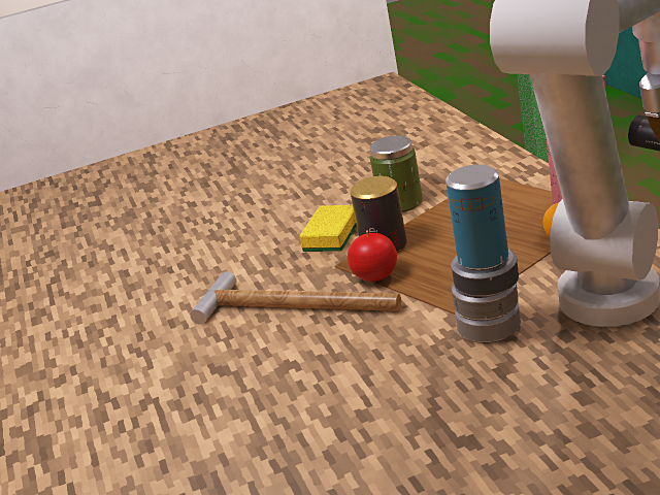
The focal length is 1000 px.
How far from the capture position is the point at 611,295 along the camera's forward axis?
4.247 ft

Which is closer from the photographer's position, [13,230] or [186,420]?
[186,420]

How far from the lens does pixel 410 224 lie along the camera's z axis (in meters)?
1.652

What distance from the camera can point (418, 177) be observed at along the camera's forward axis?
5.555 feet

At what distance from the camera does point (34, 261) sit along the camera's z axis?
1.814 m

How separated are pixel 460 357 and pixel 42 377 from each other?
0.609m

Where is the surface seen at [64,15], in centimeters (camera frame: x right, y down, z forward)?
(-55.0, -48.0, 207.0)

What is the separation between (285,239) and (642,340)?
2.157 ft

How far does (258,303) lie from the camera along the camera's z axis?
4.914 feet

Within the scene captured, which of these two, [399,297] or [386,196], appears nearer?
[399,297]

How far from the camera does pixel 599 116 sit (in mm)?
1134

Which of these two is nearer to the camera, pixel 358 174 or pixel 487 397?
pixel 487 397

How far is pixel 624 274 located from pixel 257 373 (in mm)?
499

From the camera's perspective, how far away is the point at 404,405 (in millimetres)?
1231

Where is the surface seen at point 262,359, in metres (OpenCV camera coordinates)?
(-0.094, 0.155, 1.384)

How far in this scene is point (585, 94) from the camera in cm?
110.8

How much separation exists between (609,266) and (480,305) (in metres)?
0.170
